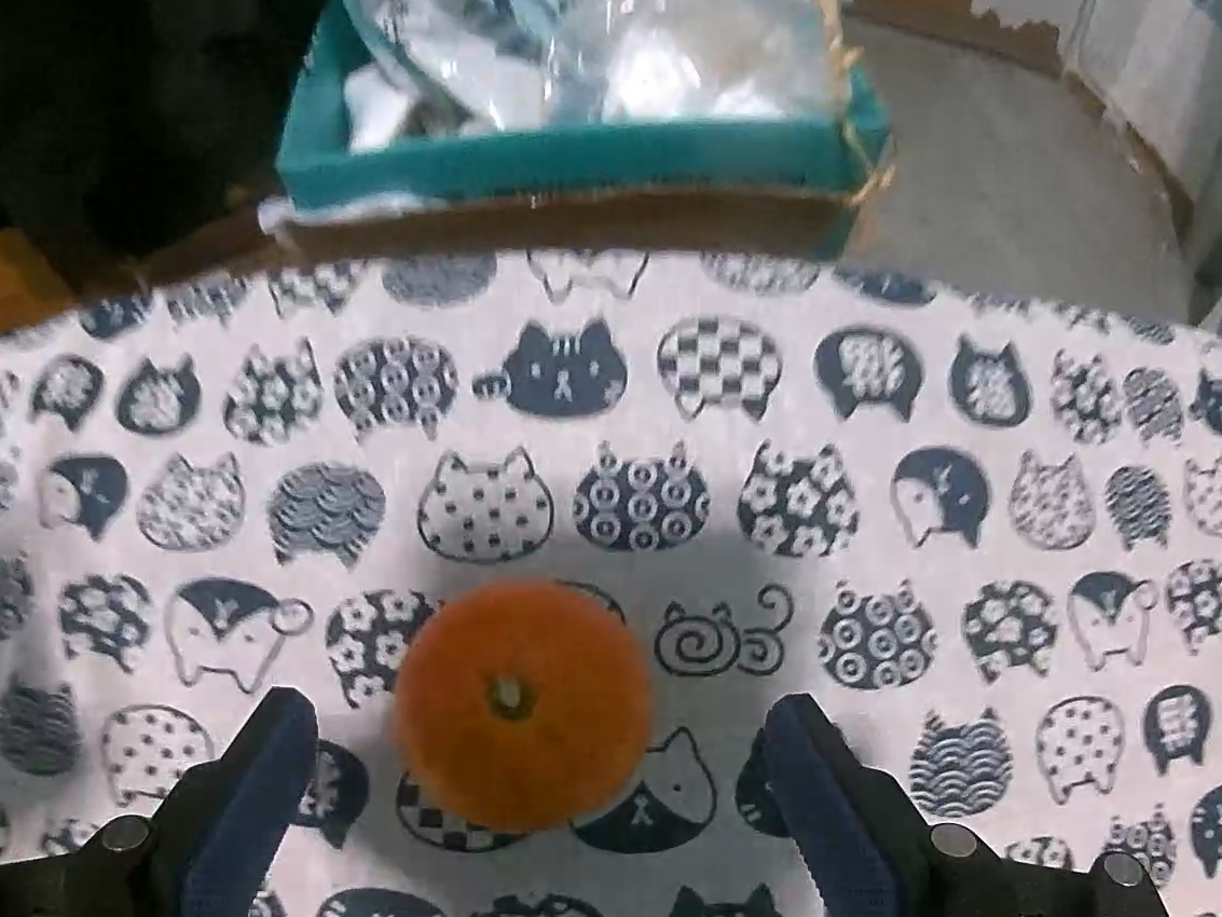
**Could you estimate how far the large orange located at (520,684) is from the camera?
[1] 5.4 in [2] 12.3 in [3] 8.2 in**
[1] 5.4 in

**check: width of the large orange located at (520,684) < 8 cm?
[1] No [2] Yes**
[2] Yes

